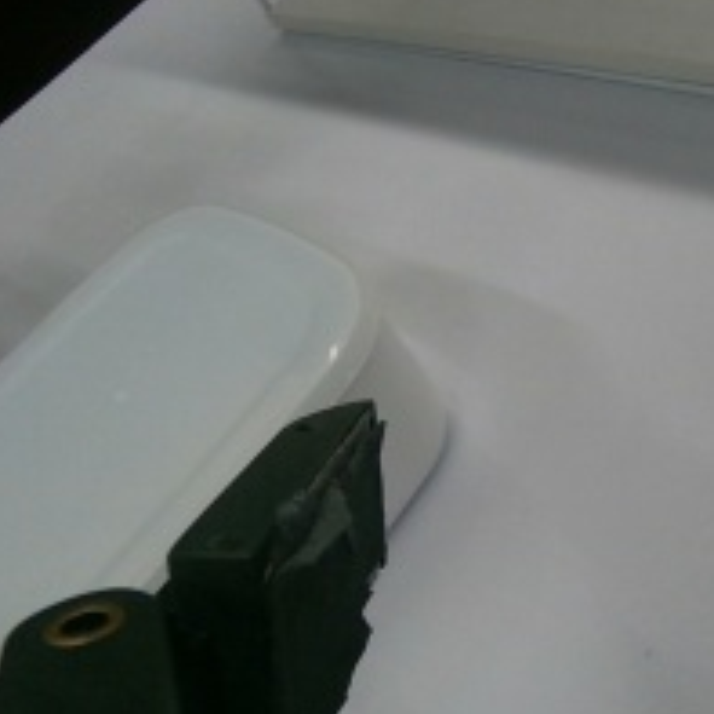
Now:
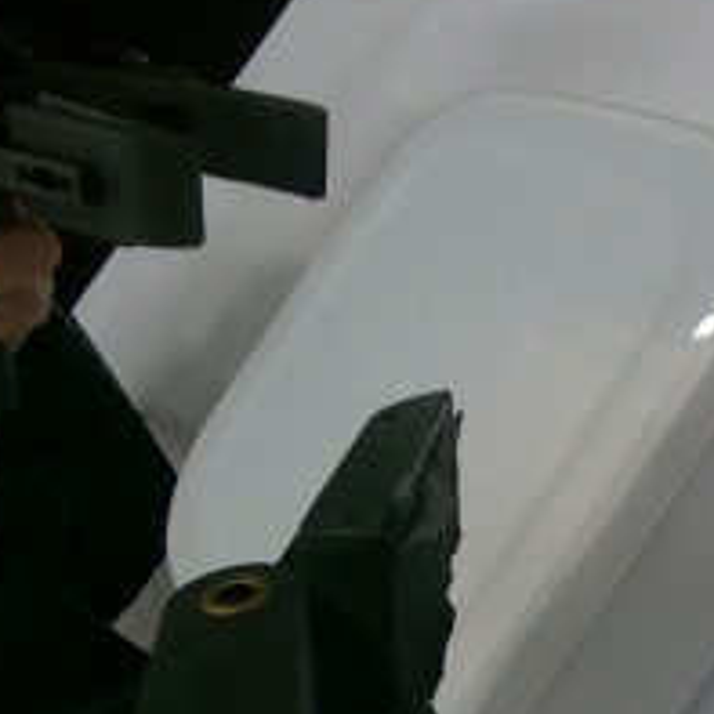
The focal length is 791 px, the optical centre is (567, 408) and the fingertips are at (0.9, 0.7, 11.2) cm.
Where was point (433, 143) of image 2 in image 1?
[164, 236]
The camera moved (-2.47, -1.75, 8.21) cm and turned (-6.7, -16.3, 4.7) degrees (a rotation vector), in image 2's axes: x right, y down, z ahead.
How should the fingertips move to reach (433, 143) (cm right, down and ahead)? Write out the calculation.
Match in image 1: (164, 236)
Lens distortion: small, but the point shifts too little to triangulate reliably
Depth: about 16.9 cm
Right of the camera = (x - centre x) * depth / focal length = (433 - 567) * 16.9 / 791 = -2.9 cm
Down from the camera = (y - centre y) * depth / focal length = (143 - 408) * 16.9 / 791 = -5.7 cm
Offset = (right, down, depth) - fingertips = (-2.9, -5.7, 16.9) - (0.9, 0.7, 11.2) = (-3.8, -6.4, 5.7) cm
Between the fingers? no
